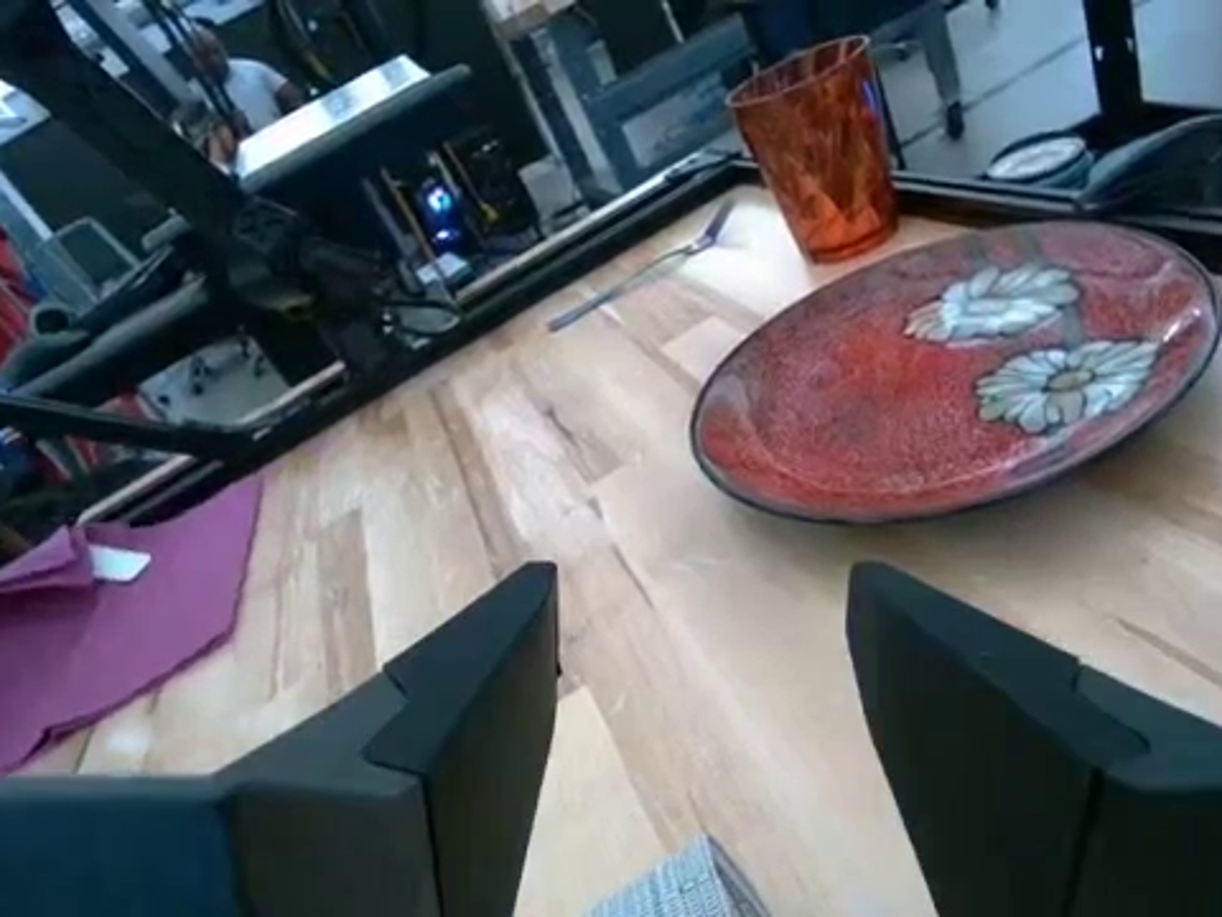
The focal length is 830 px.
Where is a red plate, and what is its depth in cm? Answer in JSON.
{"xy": [958, 370], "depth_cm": 36.4}
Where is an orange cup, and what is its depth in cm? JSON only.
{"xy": [805, 105], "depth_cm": 50.0}
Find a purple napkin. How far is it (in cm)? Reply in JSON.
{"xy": [59, 640], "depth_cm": 56.3}
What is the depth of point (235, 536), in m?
0.60
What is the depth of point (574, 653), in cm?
34.1
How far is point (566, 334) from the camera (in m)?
0.65
